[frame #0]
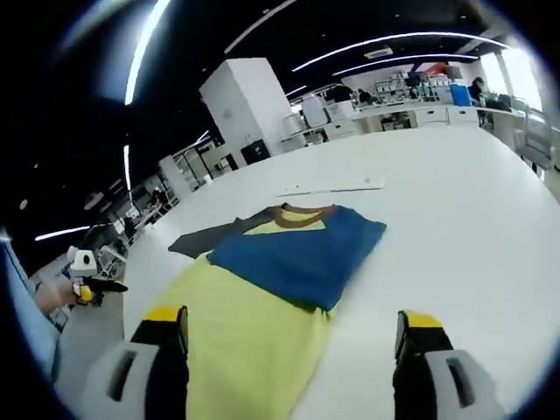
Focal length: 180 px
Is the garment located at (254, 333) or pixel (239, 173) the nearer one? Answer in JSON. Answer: {"value": "garment located at (254, 333)"}
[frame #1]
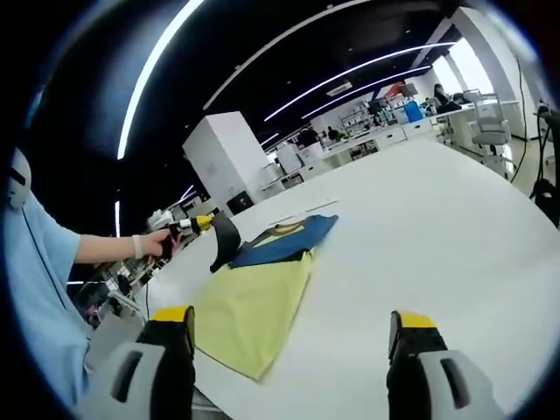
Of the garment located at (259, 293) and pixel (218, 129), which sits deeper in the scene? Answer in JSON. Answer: {"value": "pixel (218, 129)"}
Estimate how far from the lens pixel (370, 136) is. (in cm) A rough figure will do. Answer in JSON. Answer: {"value_cm": 230}
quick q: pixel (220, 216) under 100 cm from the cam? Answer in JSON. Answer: {"value": true}
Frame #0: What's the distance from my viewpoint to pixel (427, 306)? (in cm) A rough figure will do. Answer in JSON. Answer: {"value_cm": 13}
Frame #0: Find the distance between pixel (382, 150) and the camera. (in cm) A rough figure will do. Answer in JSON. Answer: {"value_cm": 52}
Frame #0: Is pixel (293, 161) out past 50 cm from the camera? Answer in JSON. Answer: {"value": true}
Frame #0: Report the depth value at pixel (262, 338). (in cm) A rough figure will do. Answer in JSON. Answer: {"value_cm": 17}
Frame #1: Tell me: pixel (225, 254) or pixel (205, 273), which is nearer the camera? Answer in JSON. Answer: {"value": "pixel (225, 254)"}
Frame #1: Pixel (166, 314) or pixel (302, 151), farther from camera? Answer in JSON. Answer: {"value": "pixel (302, 151)"}
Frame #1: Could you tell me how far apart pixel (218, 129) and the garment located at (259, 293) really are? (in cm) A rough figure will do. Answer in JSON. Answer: {"value_cm": 322}
